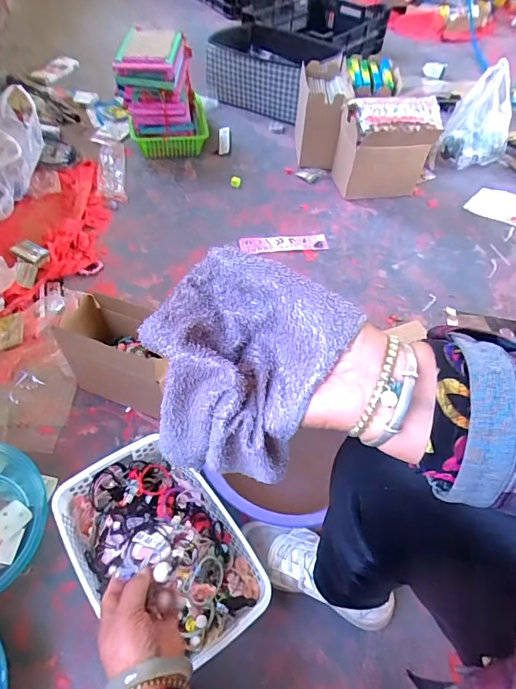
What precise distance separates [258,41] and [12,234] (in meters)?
1.49

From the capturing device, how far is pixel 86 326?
77.6 cm

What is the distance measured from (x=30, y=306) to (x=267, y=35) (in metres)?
1.73

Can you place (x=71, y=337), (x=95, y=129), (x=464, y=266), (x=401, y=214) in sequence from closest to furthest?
(x=71, y=337) → (x=464, y=266) → (x=401, y=214) → (x=95, y=129)

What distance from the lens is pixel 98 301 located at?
2.584 feet

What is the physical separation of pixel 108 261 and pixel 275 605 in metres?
0.84

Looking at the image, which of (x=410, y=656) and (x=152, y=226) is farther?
(x=152, y=226)

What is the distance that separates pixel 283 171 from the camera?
1421 millimetres

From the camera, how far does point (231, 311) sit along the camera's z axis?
0.28 metres

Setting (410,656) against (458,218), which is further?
(458,218)

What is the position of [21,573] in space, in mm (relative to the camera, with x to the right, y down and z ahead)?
(-338, 326, 615)

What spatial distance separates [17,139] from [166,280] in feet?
1.95

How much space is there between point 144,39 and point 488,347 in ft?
4.81

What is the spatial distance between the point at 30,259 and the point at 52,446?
52.6 cm

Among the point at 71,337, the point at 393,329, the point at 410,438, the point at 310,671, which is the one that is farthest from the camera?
the point at 393,329

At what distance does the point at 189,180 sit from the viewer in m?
1.34

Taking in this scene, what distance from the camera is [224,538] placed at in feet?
2.06

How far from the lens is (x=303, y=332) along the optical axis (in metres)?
0.25

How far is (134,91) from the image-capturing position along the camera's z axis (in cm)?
129.7

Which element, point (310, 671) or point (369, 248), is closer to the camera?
point (310, 671)

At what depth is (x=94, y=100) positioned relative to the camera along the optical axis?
1651mm

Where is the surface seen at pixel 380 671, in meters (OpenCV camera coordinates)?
(0.170, 0.452, 0.597)

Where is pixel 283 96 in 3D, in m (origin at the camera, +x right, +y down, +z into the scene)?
(0.095, -0.907, 1.579)
